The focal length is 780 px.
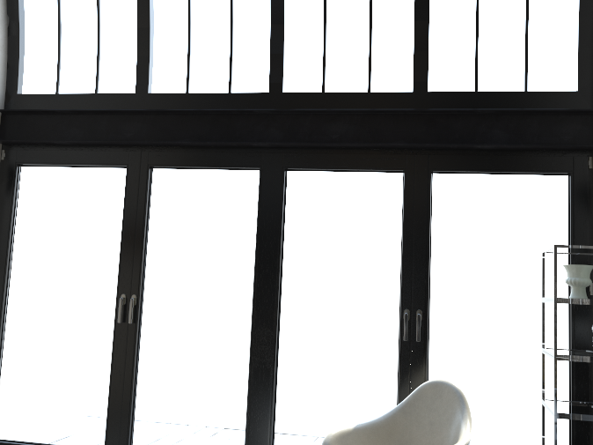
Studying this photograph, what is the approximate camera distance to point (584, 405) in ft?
14.5

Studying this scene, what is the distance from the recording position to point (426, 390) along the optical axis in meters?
4.54

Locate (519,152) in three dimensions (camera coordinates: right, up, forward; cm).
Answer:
(147, 46, 516)

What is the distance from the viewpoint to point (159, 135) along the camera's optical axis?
5.60 m

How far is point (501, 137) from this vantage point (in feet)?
16.9

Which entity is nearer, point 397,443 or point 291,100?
point 397,443

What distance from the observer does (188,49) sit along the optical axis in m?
5.65

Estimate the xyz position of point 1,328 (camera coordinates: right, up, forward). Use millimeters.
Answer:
(-2170, -773, 5743)

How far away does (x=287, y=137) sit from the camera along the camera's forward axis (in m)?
5.42

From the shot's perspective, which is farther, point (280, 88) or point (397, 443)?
point (280, 88)

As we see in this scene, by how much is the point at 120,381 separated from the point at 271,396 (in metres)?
1.09

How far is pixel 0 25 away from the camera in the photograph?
5794 millimetres

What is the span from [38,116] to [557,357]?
4.00 metres

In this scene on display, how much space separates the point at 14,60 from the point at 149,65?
43.5 inches

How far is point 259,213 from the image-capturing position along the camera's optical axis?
17.9ft

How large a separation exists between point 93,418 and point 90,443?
1.31m

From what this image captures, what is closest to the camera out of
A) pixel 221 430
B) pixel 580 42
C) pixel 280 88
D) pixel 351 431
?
pixel 351 431

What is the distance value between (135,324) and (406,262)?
1.95m

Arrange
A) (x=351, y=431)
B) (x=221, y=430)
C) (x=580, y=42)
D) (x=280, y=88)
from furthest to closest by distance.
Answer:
(x=221, y=430) → (x=280, y=88) → (x=580, y=42) → (x=351, y=431)

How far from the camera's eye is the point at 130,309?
5509mm

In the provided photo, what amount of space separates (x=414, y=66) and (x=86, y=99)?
244 centimetres

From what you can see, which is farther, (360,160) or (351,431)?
(360,160)

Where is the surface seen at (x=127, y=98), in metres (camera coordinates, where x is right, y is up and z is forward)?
(-1.26, 0.92, 5.71)
